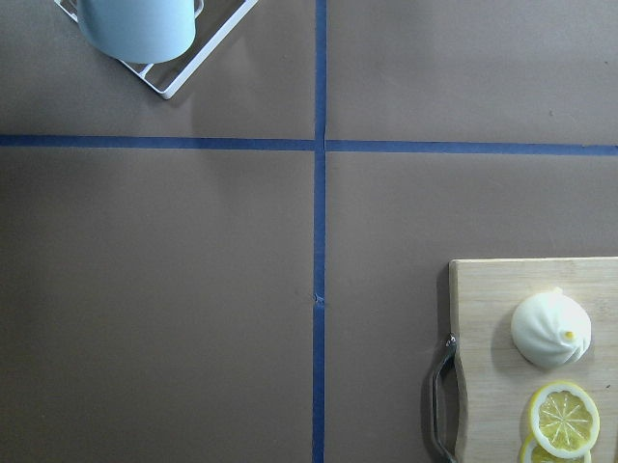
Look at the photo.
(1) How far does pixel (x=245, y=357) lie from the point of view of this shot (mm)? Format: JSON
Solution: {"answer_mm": 374}
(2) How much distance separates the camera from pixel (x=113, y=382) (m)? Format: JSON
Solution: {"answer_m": 0.368}
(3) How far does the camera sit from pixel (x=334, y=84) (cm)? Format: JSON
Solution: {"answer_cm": 39.2}
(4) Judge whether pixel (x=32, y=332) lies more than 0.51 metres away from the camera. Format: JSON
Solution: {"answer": false}
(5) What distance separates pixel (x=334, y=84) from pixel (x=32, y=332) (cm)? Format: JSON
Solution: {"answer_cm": 32.8}
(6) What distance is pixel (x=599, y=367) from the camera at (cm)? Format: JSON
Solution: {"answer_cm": 36.7}
